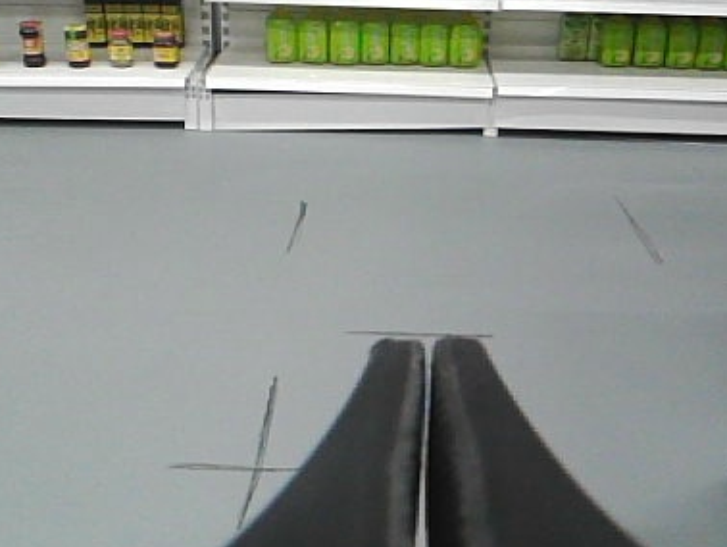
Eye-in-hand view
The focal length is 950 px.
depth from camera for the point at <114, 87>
2.85 meters.
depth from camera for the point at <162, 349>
1.85 meters.
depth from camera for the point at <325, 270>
2.29 meters.
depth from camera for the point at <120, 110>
2.89 meters.
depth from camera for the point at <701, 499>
1.61 meters.
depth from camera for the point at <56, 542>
1.42 meters.
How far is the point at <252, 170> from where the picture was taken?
2.63 meters.
